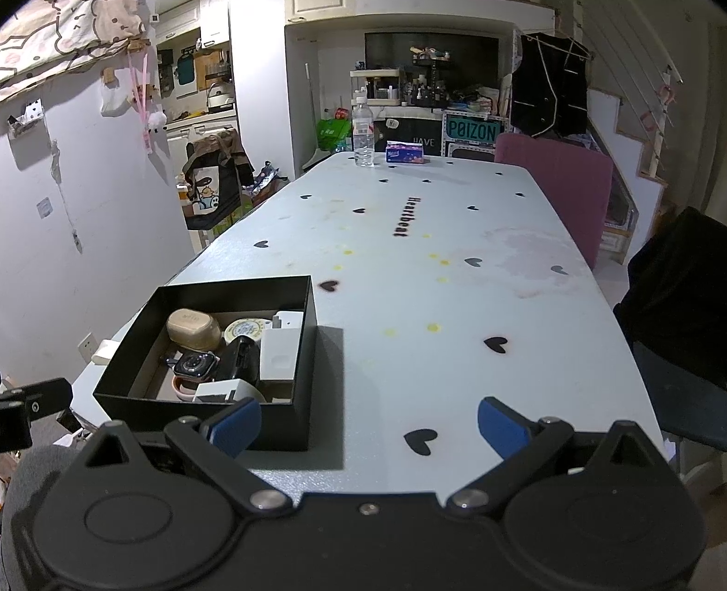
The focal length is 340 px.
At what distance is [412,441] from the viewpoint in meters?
0.275

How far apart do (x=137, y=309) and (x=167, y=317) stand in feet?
3.514

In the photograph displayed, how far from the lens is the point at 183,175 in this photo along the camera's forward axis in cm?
141.0

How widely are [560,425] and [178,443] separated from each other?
3.83 inches

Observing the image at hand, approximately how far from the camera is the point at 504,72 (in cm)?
185.2

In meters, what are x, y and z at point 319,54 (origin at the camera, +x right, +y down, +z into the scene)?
(-0.341, -1.825, 2.134)

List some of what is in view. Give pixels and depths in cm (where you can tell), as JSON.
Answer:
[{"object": "tissue pack", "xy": [406, 154], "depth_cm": 102.6}, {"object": "water bottle", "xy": [363, 132]}, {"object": "long pale table", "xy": [457, 280], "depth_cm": 47.9}]

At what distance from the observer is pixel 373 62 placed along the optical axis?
2036 millimetres

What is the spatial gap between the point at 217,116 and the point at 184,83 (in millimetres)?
862

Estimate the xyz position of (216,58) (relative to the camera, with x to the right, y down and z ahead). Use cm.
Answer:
(-122.4, -197.4, 216.4)

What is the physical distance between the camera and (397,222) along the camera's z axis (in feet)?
2.138

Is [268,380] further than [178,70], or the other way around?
[178,70]

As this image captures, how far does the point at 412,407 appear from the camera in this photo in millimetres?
306

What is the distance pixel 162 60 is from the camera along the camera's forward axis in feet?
7.432

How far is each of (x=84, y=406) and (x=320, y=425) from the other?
0.959 feet

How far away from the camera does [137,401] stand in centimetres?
22.7

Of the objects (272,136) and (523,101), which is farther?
(272,136)
